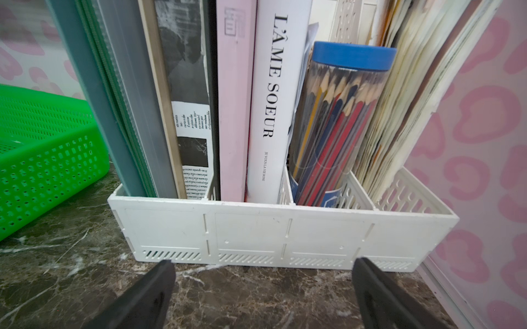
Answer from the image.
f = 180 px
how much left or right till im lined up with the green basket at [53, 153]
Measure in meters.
For the green basket at [53, 153]: 0.25m to the left.
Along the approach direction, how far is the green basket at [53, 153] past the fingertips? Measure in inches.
Looks like 5in.
